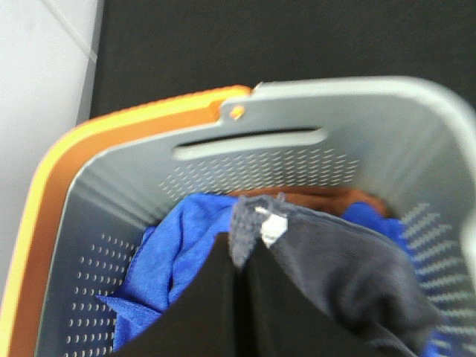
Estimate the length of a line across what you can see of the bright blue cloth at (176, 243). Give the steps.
Actual size ≈ 13.8 cm
Edges: (115, 328), (213, 194)
Size in pixels = √((213 − 115)² + (328 − 194)²) = 166 px
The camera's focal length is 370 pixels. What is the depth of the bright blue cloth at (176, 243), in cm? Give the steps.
Depth = focal length × actual size / size in pixels = 370 × 13.8 / 166 = 30.8 cm
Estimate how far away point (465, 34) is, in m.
0.433
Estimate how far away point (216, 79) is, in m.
0.468
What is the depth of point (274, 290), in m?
0.082
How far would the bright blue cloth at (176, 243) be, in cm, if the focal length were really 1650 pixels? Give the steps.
Depth = focal length × actual size / size in pixels = 1650 × 13.8 / 166 = 137.2 cm
